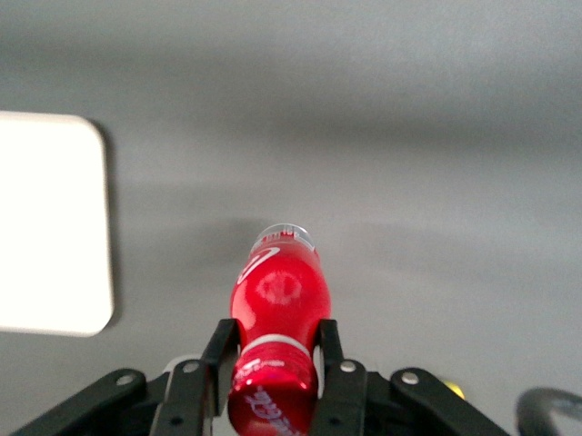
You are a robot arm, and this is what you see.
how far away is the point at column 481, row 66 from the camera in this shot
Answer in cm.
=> Roughly 37.6 cm.
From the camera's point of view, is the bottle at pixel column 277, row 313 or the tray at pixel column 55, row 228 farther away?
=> That's the tray.
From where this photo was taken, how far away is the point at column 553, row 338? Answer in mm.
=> The point at column 553, row 338 sits about 440 mm away.
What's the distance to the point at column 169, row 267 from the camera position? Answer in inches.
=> Around 17.1 in.
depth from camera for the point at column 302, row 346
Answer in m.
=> Close to 0.117 m.
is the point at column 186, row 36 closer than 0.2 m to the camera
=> nope
